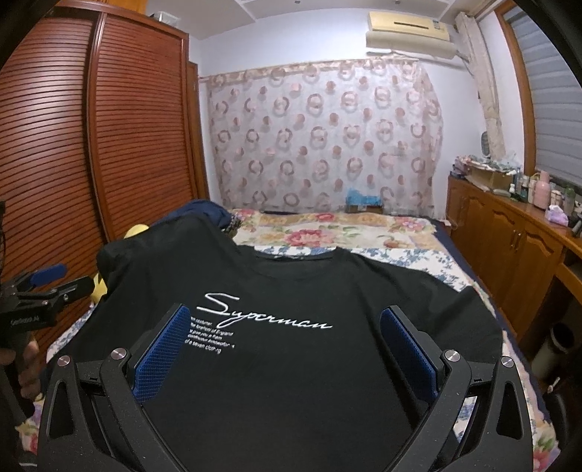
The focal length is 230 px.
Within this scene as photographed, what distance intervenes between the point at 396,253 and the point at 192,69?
2.536m

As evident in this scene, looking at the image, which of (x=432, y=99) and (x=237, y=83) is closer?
(x=432, y=99)

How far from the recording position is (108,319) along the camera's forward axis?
0.817 feet

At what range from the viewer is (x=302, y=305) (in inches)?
12.54

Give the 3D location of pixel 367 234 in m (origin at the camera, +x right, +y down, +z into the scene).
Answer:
(0.428, -0.011, 1.231)

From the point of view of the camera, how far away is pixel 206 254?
1.352 ft

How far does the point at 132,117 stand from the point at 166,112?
0.272 metres

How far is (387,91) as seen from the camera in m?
1.646

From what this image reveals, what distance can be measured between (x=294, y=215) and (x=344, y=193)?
79.2 cm

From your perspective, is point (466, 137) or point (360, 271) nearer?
point (360, 271)

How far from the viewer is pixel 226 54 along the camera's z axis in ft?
5.902

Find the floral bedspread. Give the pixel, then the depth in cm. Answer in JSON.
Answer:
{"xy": [366, 231], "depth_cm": 126.7}

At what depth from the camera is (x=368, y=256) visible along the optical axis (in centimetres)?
43.9

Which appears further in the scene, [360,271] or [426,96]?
[426,96]

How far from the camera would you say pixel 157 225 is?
445mm

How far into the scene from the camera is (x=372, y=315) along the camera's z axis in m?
0.274

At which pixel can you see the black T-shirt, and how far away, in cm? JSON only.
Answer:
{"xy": [292, 328], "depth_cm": 27.6}

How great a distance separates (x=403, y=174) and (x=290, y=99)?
1.276 meters

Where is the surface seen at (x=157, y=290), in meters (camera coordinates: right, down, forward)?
(-0.210, 0.085, 0.311)
